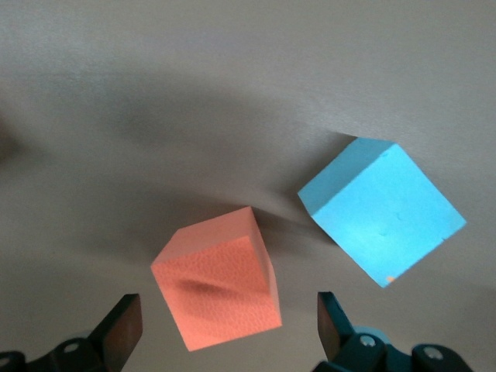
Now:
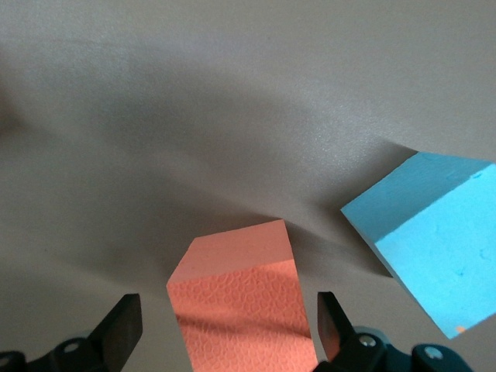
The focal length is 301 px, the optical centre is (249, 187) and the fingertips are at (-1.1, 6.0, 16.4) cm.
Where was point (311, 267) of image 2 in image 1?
[280, 245]
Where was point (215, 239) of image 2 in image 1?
[194, 228]
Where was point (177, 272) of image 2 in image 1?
[160, 256]
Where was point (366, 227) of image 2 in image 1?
[311, 204]
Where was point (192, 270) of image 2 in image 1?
[171, 252]
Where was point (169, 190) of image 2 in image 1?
[153, 190]
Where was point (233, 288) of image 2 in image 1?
[203, 263]
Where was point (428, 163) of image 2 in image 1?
[360, 146]
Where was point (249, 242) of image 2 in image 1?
[219, 227]
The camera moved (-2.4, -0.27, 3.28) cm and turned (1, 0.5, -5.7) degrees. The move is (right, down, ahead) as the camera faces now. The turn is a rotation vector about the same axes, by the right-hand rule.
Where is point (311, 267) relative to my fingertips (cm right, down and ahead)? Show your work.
In image 1: (280, 245)
Lens distortion: small
With the camera's turn undone = (280, 245) rotated by (-1, -0.5, 5.7) degrees = (271, 253)
Disparity in x = 271 - 311 = -40 px
Pixels from centre = 271 - 249 = 22 px
Depth = (focal length * move right - pixels from centre * move ahead) / disparity = (301 * (-2.4) - 22 * 3.28) / (-40) = (-722.4 - 72.16) / (-40) = -794.56 / (-40) = 19.9 cm
Right of the camera = (x - centre x) * depth / focal length = (311 - 249) * 19.9 / 301 = 4.1 cm
Down from the camera = (y - centre y) * depth / focal length = (267 - 187) * 19.9 / 301 = 5.3 cm
From the fingertips = (right, down, depth) - fingertips = (4.1, 5.3, 19.9) - (-1.1, 6.0, 16.4) = (5.2, -0.7, 3.5) cm
Between the fingers? no
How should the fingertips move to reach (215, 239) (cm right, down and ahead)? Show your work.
In image 1: (194, 228)
Lens distortion: small
With the camera's turn undone = (194, 228) rotated by (-1, -0.5, 5.7) degrees = (187, 228)
Disparity in x = 187 - 215 = -28 px
Pixels from centre = 187 - 249 = -62 px
Depth = (focal length * move right - pixels from centre * move ahead) / disparity = (301 * (-2.4) - (-62) * 3.28) / (-28) = (-722.4 - (-203.36)) / (-28) = -519.04 / (-28) = 18.5 cm
Right of the camera = (x - centre x) * depth / focal length = (215 - 249) * 18.5 / 301 = -2.1 cm
Down from the camera = (y - centre y) * depth / focal length = (239 - 187) * 18.5 / 301 = 3.2 cm
From the fingertips = (right, down, depth) - fingertips = (-2.1, 3.2, 18.5) - (-1.1, 6.0, 16.4) = (-1.0, -2.8, 2.1) cm
Between the fingers? no
